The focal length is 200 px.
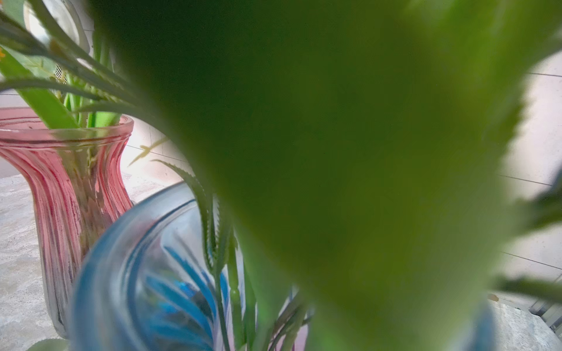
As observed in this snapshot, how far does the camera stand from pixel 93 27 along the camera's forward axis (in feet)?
0.366

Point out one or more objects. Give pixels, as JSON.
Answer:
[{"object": "purplish glass vase", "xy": [60, 225]}, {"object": "pink glass vase", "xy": [69, 182]}]

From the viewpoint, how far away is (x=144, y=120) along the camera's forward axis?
0.404 ft
